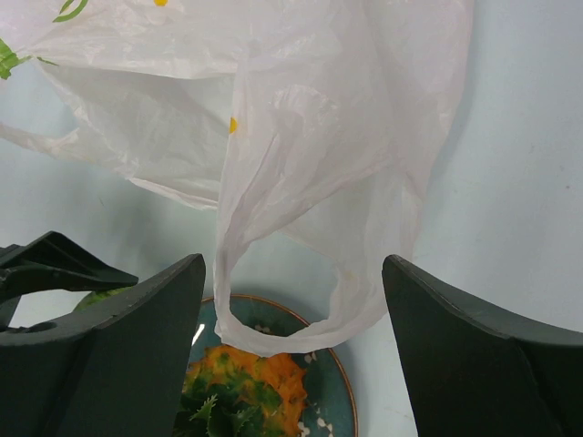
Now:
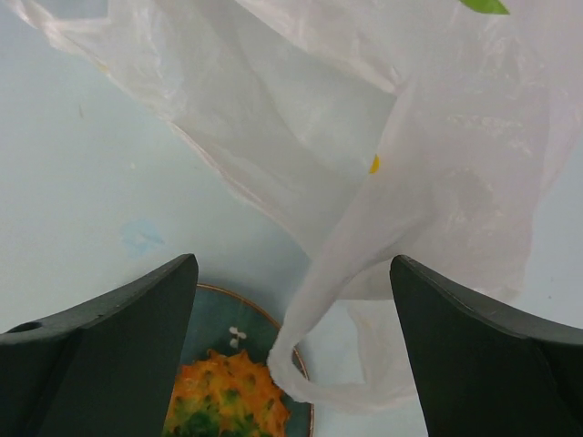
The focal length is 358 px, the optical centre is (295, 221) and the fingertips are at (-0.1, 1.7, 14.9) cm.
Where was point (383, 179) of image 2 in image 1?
[242, 131]
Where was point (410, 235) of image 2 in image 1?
[279, 161]
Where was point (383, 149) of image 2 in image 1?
[236, 111]
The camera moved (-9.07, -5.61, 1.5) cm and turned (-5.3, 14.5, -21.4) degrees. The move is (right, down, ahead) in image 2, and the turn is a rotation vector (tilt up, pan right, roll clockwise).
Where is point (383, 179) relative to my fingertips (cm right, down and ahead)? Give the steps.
Same point in image 1: (242, 131)
Lens distortion: small
Without the rotation = (242, 131) rotated by (5.3, -14.5, 21.4) degrees = (191, 56)
Parallax in x = 191 − 383 = -192 px
Pixels from centre = 191 − 295 = -104 px
Depth = (focal length × move right − pixels from centre × move ahead) ÷ parallax = (358 × (-9.07) − (-104) × 1.5) ÷ (-192) = (-3247.06 − (-156)) ÷ (-192) = -3091.06 ÷ (-192) = 16.1 cm
Right of the camera = (x − centre x) × depth ÷ focal length = (383 − 295) × 16.1 ÷ 358 = 4.0 cm
Down from the camera = (y − centre y) × depth ÷ focal length = (179 − 221) × 16.1 ÷ 358 = -1.9 cm
From the fingertips = (right, down, depth) − fingertips = (4.0, -1.9, 16.1) − (-0.1, 1.7, 14.9) = (4.1, -3.6, 1.2) cm
Between the fingers? no
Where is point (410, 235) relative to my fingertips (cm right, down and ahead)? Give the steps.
Same point in image 1: (279, 161)
Lens distortion: small
Without the rotation = (279, 161) rotated by (5.3, -14.5, 21.4) degrees = (217, 105)
Parallax in x = 217 − 410 = -193 px
Pixels from centre = 217 − 295 = -78 px
Depth = (focal length × move right − pixels from centre × move ahead) ÷ parallax = (358 × (-9.07) − (-78) × 1.5) ÷ (-193) = (-3247.06 − (-117)) ÷ (-193) = -3130.06 ÷ (-193) = 16.2 cm
Right of the camera = (x − centre x) × depth ÷ focal length = (410 − 295) × 16.2 ÷ 358 = 5.2 cm
Down from the camera = (y − centre y) × depth ÷ focal length = (235 − 221) × 16.2 ÷ 358 = 0.6 cm
From the fingertips = (right, down, depth) − fingertips = (5.2, 0.6, 16.2) − (-0.1, 1.7, 14.9) = (5.3, -1.1, 1.3) cm
Between the fingers? no
